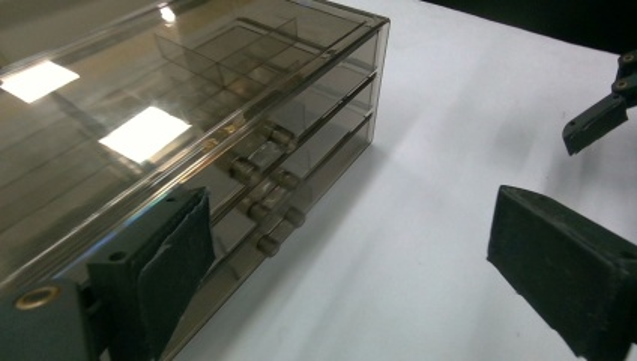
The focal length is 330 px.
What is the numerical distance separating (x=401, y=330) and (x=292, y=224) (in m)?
0.09

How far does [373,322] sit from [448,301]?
47mm

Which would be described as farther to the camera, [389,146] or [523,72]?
[523,72]

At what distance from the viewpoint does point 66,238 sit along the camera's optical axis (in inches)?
4.12

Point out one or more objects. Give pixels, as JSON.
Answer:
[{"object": "smoky drawer box", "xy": [187, 113]}]

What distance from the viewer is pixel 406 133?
0.923ft

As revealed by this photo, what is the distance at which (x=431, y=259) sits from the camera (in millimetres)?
210

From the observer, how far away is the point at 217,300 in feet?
0.61

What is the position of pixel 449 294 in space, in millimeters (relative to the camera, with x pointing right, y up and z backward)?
(79, -68, -196)

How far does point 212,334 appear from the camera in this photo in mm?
182

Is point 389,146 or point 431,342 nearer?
point 431,342

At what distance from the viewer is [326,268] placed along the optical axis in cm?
20.6

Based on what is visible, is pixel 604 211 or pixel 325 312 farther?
pixel 604 211

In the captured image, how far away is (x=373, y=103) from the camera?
240mm

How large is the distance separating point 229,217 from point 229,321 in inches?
2.71

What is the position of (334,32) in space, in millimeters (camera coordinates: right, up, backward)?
(9, 90, -197)

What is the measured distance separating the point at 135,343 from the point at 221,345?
131 mm

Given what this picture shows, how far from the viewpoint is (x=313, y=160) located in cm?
20.6
